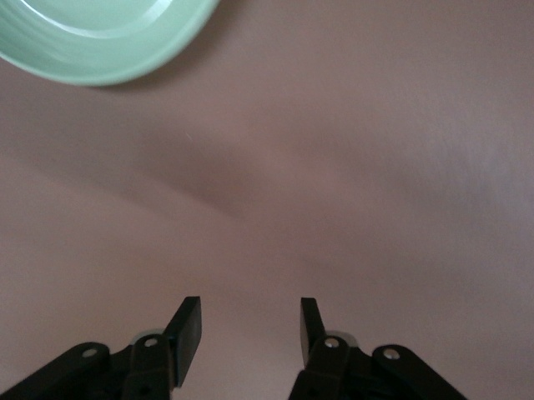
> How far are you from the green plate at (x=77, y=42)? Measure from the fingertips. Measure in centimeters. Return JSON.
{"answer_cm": 20.5}
